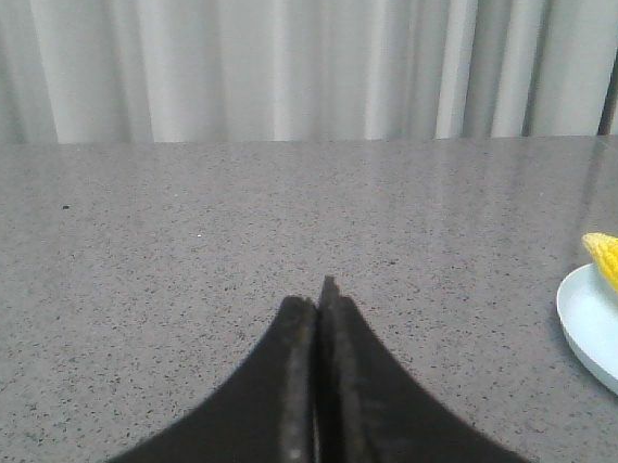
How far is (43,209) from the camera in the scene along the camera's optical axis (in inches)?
22.92

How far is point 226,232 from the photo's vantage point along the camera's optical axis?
0.534 metres

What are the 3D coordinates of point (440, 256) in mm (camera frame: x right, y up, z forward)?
(121, -23, 488)

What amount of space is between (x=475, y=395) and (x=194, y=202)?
373 millimetres

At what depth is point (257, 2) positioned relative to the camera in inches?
27.23

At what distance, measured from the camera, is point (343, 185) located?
24.92 inches

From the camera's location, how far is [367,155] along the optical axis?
0.724 meters

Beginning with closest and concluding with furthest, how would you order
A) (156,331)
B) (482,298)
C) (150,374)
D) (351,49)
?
1. (150,374)
2. (156,331)
3. (482,298)
4. (351,49)

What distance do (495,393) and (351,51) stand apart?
0.534 metres

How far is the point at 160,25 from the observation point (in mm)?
689

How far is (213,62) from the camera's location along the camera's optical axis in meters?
0.730

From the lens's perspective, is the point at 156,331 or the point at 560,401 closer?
the point at 560,401

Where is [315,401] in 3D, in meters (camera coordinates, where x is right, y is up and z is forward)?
(0.001, -0.033, 0.104)

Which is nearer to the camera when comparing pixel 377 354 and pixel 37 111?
pixel 377 354

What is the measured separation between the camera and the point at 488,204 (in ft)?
1.914

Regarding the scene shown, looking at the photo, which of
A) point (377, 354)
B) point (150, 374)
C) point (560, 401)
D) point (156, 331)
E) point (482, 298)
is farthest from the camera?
point (482, 298)

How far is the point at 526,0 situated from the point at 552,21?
61mm

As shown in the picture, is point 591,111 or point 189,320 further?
point 591,111

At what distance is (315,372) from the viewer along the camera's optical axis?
11.0 centimetres

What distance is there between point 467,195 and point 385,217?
0.374 ft

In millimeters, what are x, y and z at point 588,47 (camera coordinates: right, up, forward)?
(389, 257, 732)

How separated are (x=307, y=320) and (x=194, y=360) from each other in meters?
0.285

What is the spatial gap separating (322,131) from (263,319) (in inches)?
17.28
